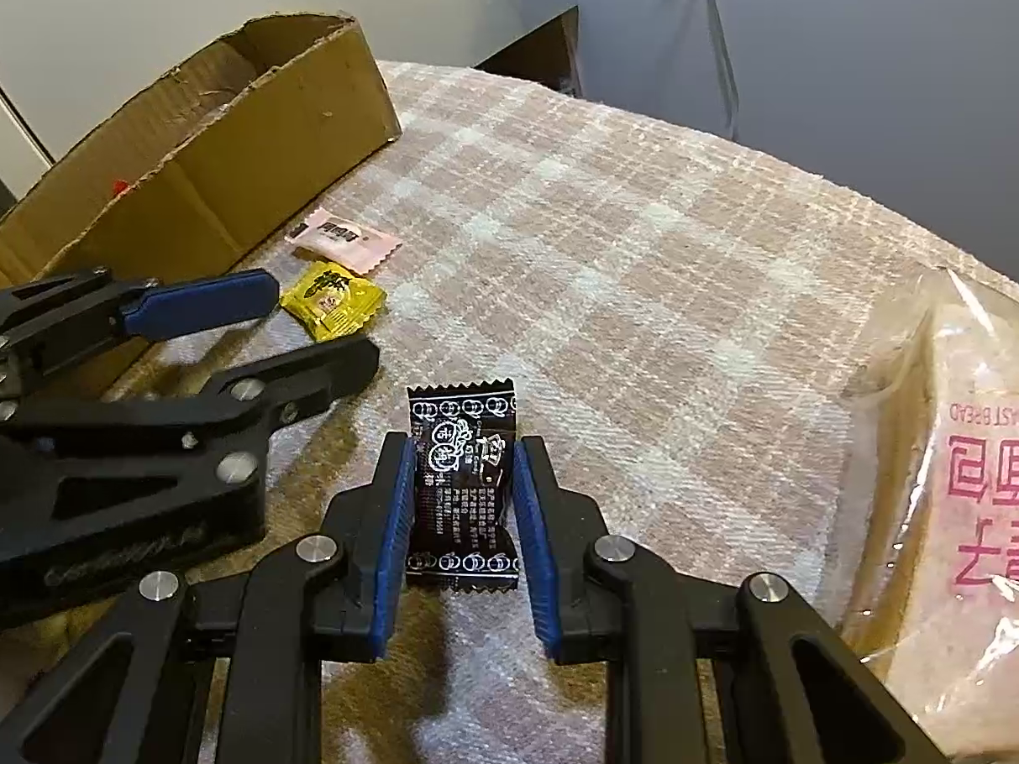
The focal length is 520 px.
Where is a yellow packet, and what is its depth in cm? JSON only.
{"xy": [334, 302], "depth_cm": 17.3}
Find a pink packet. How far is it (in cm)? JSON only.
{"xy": [344, 242], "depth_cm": 19.5}
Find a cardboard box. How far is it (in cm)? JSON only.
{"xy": [236, 139], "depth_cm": 18.4}
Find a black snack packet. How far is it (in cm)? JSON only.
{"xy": [460, 424], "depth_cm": 12.6}
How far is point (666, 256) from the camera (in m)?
0.154
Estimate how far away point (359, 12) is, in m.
0.426
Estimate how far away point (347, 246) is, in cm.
19.3
